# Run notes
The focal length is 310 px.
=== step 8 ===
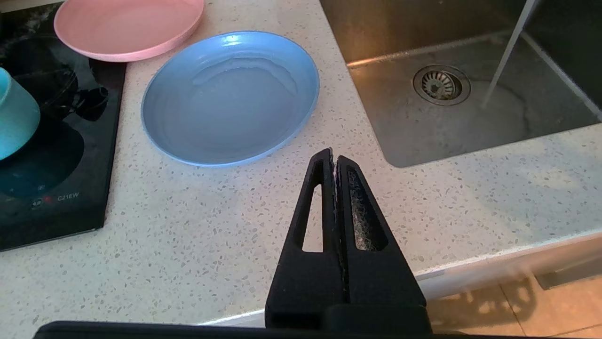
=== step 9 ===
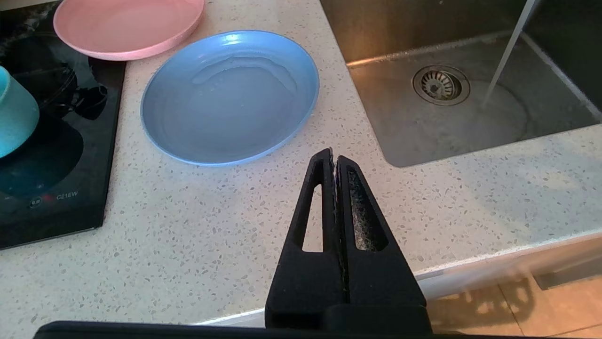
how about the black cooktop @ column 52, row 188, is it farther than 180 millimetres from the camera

yep

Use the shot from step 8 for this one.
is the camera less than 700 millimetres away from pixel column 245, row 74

yep

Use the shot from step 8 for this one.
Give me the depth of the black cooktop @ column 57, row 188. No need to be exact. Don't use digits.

three hundred twenty-one millimetres

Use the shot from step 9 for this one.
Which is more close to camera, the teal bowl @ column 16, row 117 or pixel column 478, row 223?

pixel column 478, row 223

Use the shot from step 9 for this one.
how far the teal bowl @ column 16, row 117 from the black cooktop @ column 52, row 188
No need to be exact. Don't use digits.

ninety-two millimetres

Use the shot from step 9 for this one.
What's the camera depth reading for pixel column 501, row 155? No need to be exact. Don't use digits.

three hundred eight millimetres

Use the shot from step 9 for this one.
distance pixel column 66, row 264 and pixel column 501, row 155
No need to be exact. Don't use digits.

four hundred thirty-four millimetres

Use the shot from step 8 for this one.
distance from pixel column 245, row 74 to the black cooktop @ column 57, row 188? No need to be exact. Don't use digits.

two hundred forty-six millimetres

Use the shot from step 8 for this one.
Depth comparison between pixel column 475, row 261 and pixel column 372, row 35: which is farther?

pixel column 372, row 35

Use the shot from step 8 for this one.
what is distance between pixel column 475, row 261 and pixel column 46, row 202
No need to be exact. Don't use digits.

four hundred eighteen millimetres

